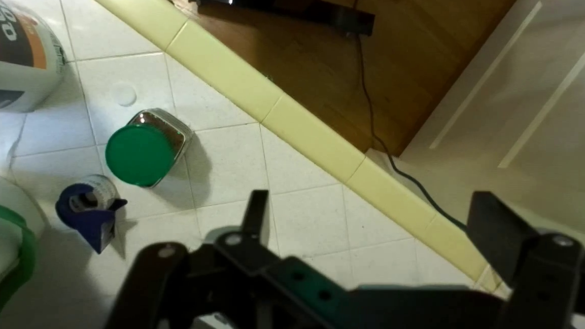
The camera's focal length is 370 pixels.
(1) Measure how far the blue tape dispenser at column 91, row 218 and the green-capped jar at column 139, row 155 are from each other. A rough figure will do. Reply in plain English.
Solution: The green-capped jar at column 139, row 155 lies at a distance from the blue tape dispenser at column 91, row 218 of about 14cm.
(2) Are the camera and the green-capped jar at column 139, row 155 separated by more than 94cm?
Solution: nope
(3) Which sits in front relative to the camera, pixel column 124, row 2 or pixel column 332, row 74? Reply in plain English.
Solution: Between pixel column 124, row 2 and pixel column 332, row 74, the one that comes first in depth is pixel column 124, row 2.
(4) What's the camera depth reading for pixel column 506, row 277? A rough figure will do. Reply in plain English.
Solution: The camera is separated from pixel column 506, row 277 by 13cm.
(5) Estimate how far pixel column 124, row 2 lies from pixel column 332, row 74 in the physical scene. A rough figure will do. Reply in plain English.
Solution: The direct distance between pixel column 332, row 74 and pixel column 124, row 2 works out to 112cm.
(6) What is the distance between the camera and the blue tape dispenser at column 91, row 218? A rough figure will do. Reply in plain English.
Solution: Along the camera's viewing axis, the blue tape dispenser at column 91, row 218 is 48cm out.
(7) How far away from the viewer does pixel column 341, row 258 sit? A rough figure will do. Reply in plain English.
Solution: Pixel column 341, row 258 is at a depth of 60cm.
